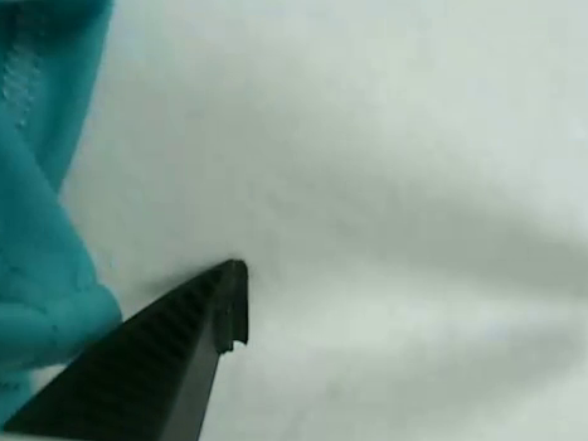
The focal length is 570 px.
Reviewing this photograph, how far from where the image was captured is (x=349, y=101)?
4.29 inches

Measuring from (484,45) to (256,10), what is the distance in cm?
4.3

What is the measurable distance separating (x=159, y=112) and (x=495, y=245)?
0.07 meters

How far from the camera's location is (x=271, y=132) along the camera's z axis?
111 mm

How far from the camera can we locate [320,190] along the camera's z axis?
114 millimetres

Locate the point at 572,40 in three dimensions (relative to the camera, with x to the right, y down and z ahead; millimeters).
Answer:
(51, -33, 105)

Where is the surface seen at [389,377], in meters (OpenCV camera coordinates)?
(0.021, 0.035, 0.128)

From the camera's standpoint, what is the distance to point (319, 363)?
12.7cm

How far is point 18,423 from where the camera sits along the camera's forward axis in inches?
3.23

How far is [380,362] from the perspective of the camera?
0.415 feet

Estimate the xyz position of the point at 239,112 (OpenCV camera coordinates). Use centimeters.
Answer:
(-1.1, -2.1, 11.0)

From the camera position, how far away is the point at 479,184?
114 millimetres

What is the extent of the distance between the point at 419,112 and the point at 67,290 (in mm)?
77

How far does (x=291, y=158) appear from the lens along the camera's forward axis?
4.43 inches

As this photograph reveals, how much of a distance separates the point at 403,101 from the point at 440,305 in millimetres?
44

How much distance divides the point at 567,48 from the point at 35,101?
0.10 meters

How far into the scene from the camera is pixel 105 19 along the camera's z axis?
10.3 cm

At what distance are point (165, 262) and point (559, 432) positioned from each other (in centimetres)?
9.6
